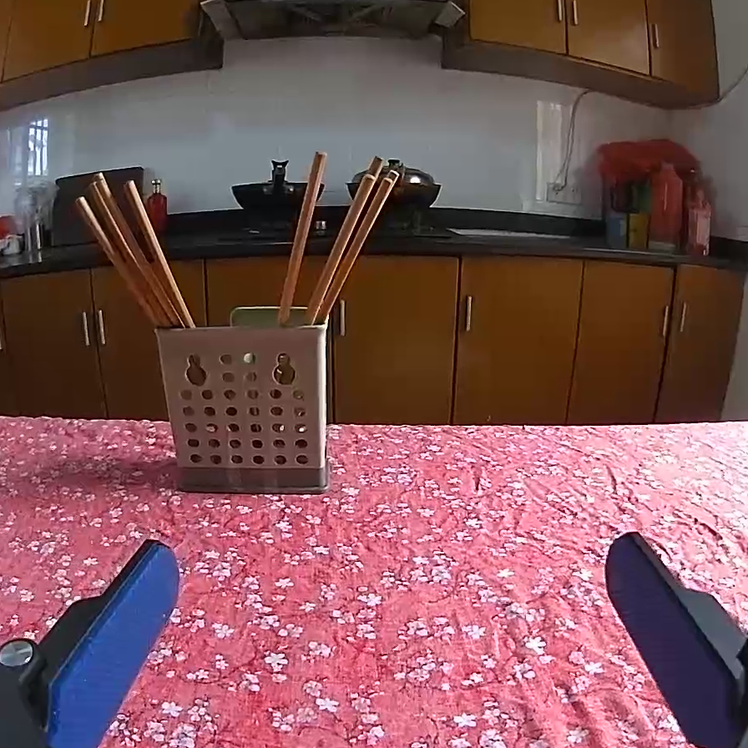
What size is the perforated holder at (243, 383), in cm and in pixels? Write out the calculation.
True span ≈ 15.7 cm
Opposite edges: (240, 308), (244, 492)
Span in pixels = √((244 - 240)² + (492 - 308)²) = 184 px
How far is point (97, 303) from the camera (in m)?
1.413
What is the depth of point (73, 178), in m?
1.703
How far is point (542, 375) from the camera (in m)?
1.682
